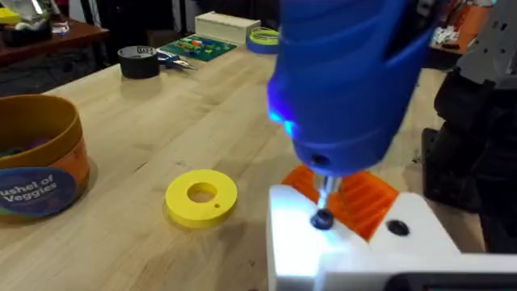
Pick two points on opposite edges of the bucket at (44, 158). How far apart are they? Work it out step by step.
Physical size ≈ 15.1 cm
Edges: (44, 95), (44, 216)
Size in the image = 216 − 95 = 121 px
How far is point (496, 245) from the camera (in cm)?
35.6
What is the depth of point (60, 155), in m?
0.312
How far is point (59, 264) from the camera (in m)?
0.296
